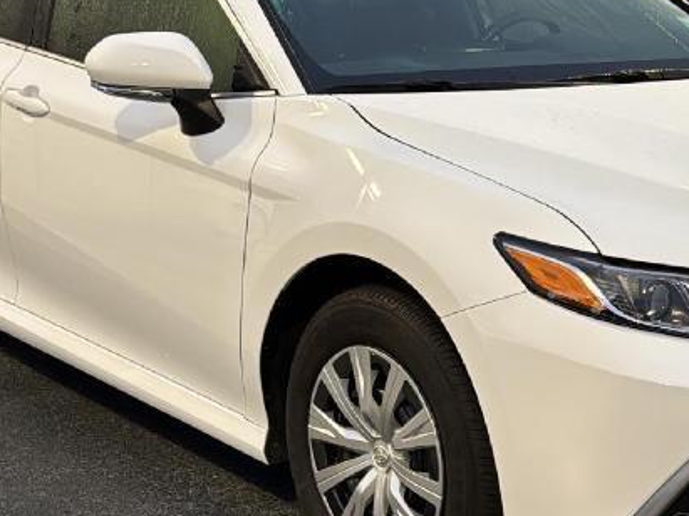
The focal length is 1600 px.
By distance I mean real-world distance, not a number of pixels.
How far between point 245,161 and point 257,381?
1.74 ft

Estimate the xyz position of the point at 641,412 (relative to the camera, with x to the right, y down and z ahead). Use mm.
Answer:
(560, 294, 2990)

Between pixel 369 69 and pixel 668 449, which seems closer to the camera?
pixel 668 449

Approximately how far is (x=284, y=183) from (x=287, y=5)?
0.63 meters

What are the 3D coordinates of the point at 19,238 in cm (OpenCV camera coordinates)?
(-96, -6, 490)

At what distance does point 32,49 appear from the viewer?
193 inches

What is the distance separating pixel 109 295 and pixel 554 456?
5.65 ft

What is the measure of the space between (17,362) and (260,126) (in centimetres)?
214

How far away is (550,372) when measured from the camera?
10.1ft

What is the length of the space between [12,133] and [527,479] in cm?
228

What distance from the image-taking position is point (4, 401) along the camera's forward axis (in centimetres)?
528

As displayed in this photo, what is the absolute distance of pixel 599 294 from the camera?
3.06 meters

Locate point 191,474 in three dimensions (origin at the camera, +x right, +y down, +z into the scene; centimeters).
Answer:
(-43, 62, 460)

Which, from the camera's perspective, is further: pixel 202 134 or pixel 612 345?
pixel 202 134

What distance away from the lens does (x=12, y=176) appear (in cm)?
487

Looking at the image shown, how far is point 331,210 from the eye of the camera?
11.8ft

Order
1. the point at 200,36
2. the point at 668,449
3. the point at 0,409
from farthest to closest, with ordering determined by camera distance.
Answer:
the point at 0,409 > the point at 200,36 > the point at 668,449

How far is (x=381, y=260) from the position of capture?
3.44m

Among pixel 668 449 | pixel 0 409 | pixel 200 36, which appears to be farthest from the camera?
pixel 0 409

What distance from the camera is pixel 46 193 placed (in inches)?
185

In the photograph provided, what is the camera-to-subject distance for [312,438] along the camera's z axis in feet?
12.4

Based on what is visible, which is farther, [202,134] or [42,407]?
[42,407]

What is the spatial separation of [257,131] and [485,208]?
32.3 inches
